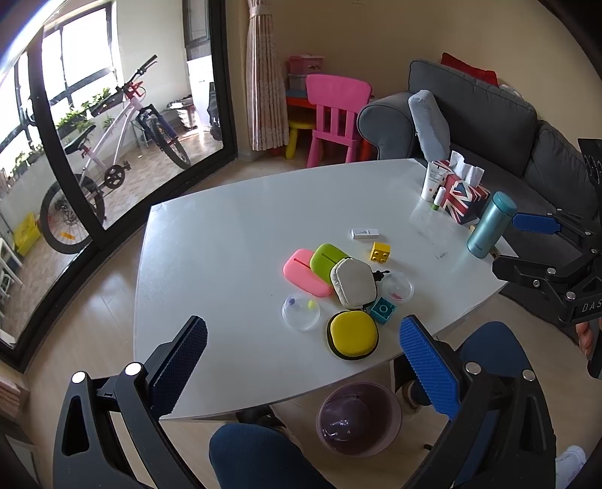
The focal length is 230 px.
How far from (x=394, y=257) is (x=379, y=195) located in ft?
0.685

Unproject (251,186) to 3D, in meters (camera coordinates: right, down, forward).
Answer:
(-0.138, -0.182, 0.585)

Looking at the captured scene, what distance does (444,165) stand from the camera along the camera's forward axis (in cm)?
52.2

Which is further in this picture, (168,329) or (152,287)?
(152,287)

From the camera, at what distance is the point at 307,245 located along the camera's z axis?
17.89 inches

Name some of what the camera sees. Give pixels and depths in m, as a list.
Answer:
- table (225, 233): 0.474 m
- small white box (365, 233): 0.465 m

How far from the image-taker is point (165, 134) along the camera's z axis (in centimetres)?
125.0

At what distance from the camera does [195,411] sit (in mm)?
252

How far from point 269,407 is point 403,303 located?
527 mm

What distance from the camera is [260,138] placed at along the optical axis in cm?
134.0

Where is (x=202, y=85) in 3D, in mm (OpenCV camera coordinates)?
(-952, -1588, 1575)

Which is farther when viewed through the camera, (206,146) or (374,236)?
(206,146)

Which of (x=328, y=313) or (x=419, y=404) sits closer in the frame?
(x=328, y=313)

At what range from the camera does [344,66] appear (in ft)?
4.005

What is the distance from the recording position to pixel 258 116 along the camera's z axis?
1.217 meters

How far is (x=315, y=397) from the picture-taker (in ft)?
2.129

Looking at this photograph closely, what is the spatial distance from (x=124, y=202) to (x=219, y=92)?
1.028m

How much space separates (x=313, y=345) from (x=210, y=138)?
213.6 cm
